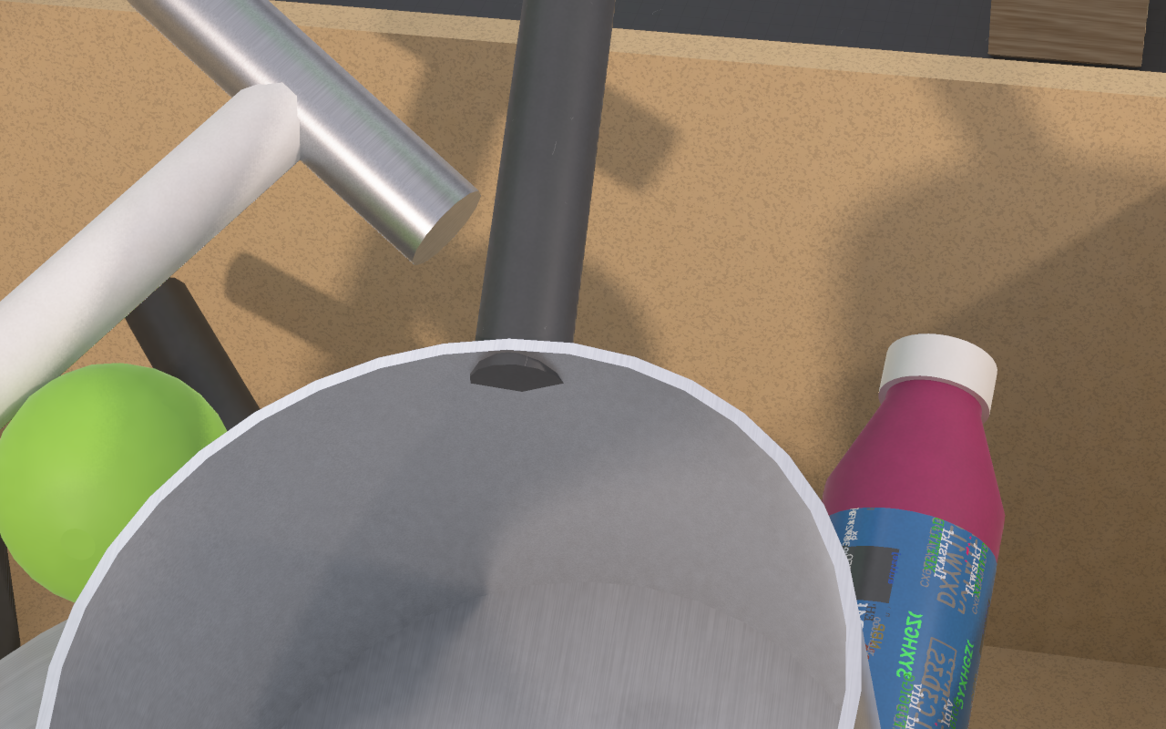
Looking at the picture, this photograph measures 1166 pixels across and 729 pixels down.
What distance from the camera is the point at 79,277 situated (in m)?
0.68

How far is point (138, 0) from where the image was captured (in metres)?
0.72

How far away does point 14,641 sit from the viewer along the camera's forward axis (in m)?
0.84

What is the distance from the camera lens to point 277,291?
863 mm

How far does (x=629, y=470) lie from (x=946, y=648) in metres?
0.11

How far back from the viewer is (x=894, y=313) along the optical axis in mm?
813

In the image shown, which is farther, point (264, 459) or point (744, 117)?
point (744, 117)

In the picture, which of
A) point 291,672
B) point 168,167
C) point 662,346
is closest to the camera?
point 291,672

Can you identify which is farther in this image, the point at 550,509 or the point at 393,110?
the point at 393,110

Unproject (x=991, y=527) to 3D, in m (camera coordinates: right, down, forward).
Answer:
(0.105, 0.042, 0.672)

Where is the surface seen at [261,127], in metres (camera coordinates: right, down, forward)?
(-0.086, -0.064, 0.704)

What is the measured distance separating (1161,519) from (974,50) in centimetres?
174.1

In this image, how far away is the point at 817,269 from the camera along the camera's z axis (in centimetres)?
80.9

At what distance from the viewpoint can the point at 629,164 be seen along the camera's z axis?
802 millimetres

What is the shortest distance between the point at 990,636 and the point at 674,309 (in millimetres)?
161

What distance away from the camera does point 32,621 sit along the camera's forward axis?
911mm

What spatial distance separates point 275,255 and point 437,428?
27.4 cm

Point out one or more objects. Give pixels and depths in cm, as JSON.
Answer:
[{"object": "bottle", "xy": [923, 529], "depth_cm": 65.9}]
